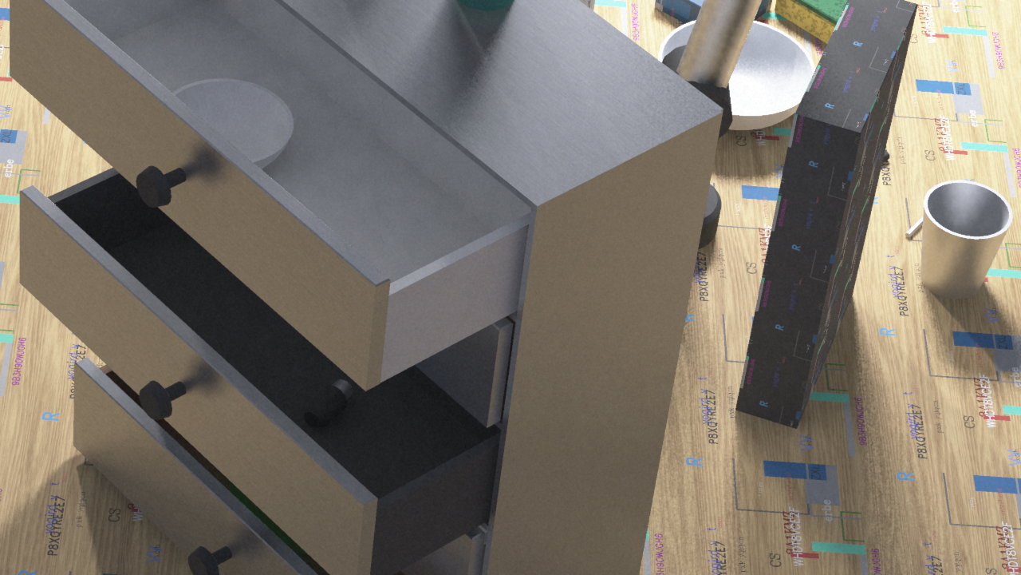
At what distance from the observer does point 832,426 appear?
269.4 centimetres

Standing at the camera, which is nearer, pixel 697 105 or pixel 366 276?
pixel 366 276

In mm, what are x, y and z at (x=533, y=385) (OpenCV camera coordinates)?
(15, 65, 2212)

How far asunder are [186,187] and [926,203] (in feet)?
2.773

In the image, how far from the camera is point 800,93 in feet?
9.767

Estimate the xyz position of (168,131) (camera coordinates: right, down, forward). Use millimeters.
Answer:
(-222, -101, 2150)

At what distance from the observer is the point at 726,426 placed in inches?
105.57

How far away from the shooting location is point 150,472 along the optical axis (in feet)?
8.199

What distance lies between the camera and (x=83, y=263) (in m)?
2.334

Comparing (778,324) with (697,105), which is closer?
(697,105)

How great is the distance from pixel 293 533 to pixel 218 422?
0.305 ft

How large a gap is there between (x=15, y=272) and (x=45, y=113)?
210 millimetres

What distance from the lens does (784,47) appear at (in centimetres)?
301.0

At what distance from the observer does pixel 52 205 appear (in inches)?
92.73

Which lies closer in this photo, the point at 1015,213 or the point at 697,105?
the point at 697,105

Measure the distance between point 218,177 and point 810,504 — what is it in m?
0.699

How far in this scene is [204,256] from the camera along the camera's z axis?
2464 millimetres
